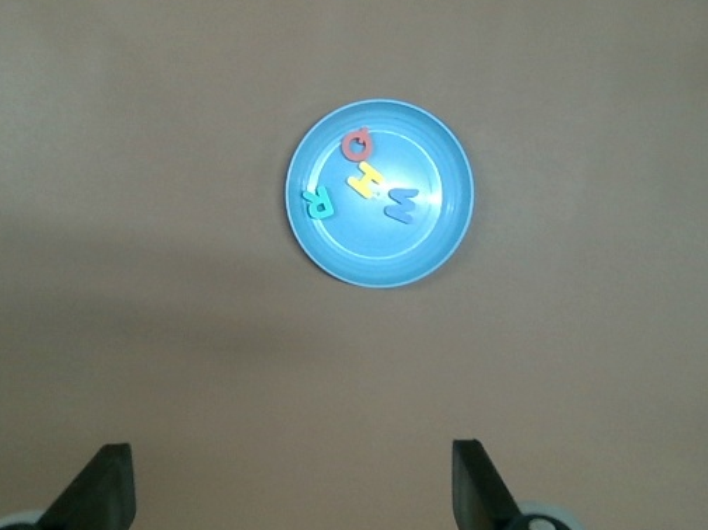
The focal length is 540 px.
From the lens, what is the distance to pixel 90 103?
22.42 inches

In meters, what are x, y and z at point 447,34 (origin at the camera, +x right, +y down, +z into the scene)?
(0.100, -0.247, 0.577)

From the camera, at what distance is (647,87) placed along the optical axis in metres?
0.59

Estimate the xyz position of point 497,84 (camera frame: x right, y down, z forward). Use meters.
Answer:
(0.153, -0.194, 0.583)

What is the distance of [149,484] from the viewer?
60.8 centimetres

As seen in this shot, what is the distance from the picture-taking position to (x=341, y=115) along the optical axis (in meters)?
0.56

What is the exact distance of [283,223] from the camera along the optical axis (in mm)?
589

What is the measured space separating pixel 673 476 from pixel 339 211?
478 mm

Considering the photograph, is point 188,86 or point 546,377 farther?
point 546,377

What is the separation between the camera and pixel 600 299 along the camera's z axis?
23.91 inches

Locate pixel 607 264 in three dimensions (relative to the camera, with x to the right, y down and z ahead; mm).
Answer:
(277, -1, 604)

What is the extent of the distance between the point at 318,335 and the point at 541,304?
247mm

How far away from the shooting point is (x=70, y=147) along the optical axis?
573 mm

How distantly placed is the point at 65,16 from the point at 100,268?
0.28m

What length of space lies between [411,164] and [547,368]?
0.27 meters

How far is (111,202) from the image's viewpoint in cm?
58.0

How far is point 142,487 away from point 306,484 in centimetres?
18.6

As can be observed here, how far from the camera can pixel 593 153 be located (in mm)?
593

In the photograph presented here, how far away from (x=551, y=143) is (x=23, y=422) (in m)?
0.66
